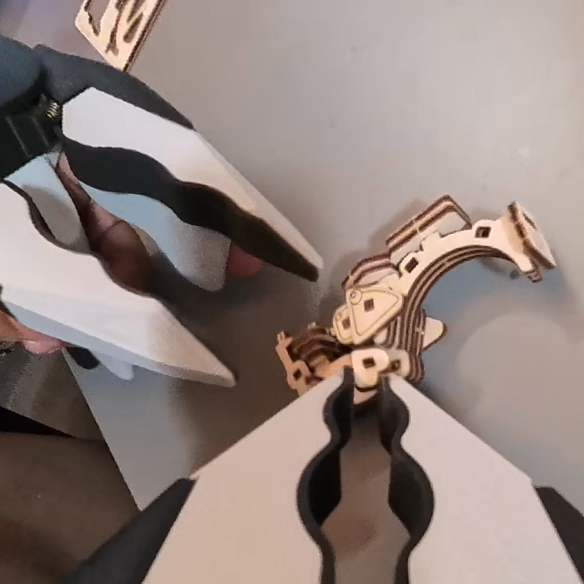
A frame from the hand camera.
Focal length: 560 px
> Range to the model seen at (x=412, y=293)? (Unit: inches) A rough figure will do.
Roughly 6 in.
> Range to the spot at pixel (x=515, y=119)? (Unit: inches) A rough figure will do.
Roughly 7 in.
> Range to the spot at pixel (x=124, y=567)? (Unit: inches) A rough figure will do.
Roughly 3 in.
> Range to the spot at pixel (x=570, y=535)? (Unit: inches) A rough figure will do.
Roughly 3 in.
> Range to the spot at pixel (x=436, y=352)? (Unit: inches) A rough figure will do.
Roughly 7 in.
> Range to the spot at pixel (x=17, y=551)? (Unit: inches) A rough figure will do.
Roughly 10 in.
